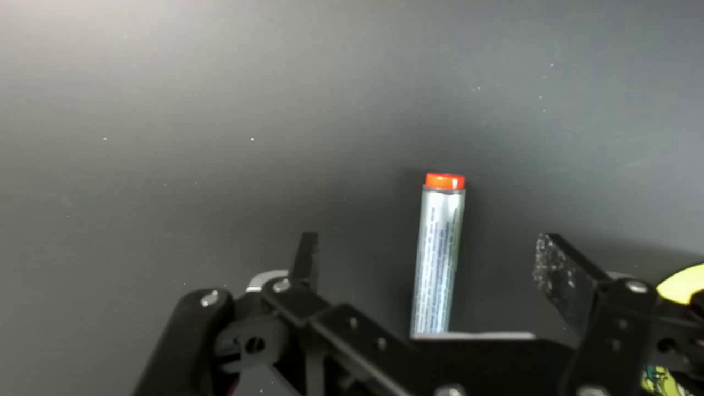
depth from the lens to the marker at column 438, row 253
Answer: 180mm
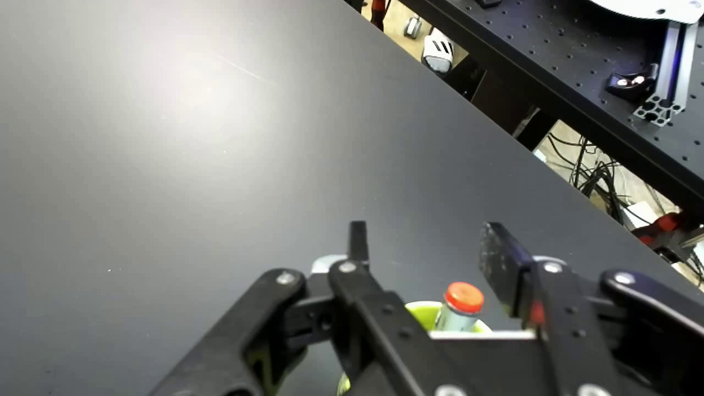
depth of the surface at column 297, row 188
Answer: 349mm
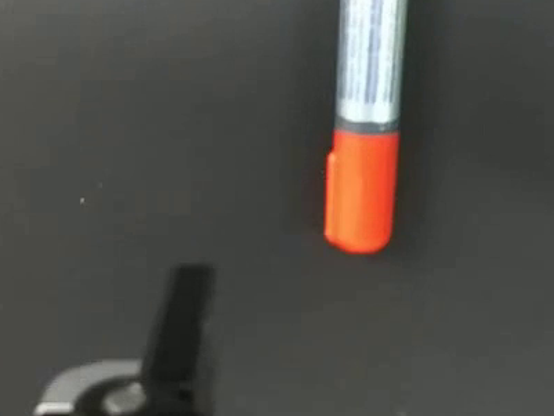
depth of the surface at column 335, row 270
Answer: 308mm
